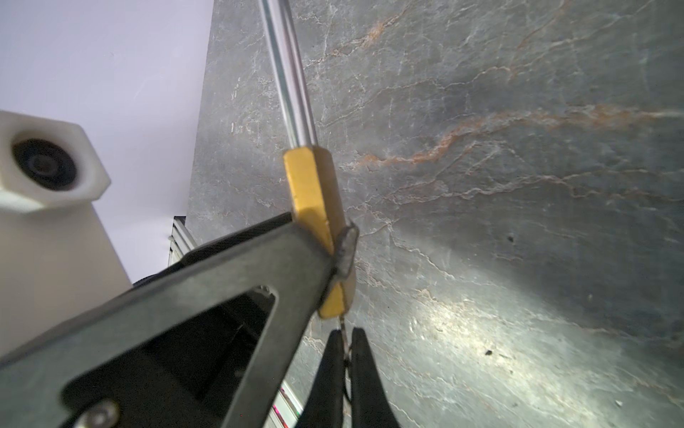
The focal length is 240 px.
Query: distance from camera to pixel column 598, row 409?
Result: Roughly 11.3 centimeters.
Query: Pick the farther one: pixel column 336, row 368 or pixel column 529, row 383.
Result: Pixel column 529, row 383.
Query: Estimate how far from the lens the key at column 343, row 326 is.
Result: Roughly 8.7 centimeters.
Query: checking depth order, pixel column 465, row 148 or pixel column 591, row 158 nearer the camera?
Result: Pixel column 591, row 158.
Query: Please estimate how far pixel column 581, row 363 lies from the key at column 343, row 326.
Result: Roughly 12.4 centimeters.
Query: What is the true 3D distance from pixel column 465, row 148 to pixel column 529, row 383?
Result: Roughly 12.9 centimeters.
